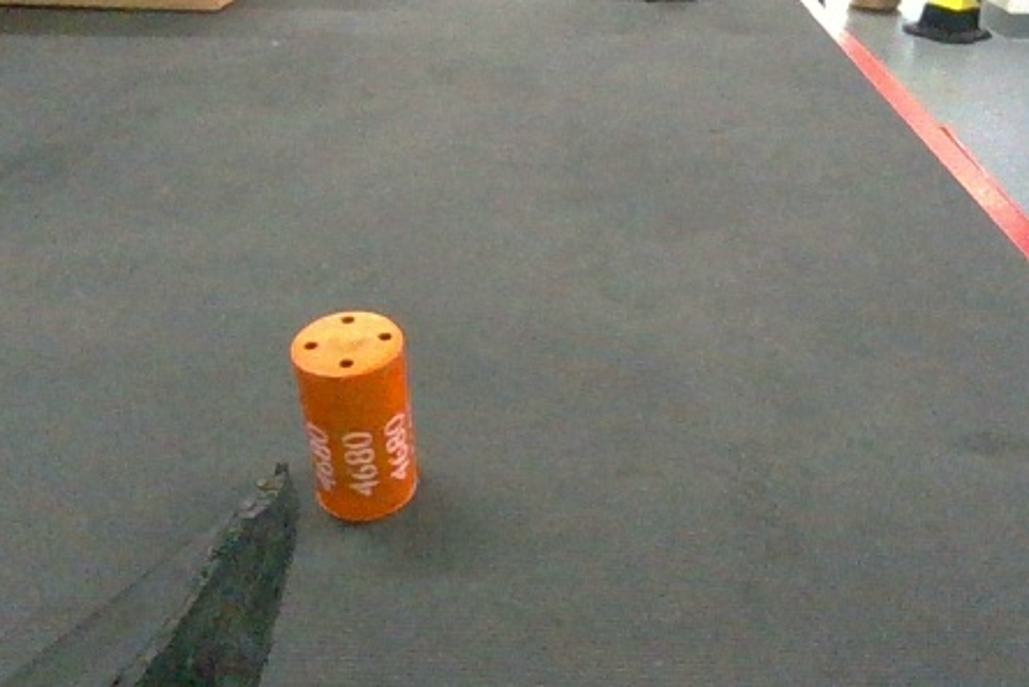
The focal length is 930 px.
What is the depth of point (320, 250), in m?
0.62
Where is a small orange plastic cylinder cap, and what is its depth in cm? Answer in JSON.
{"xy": [345, 355], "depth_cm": 36.7}
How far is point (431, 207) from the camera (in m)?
0.68
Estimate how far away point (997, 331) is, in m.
0.55
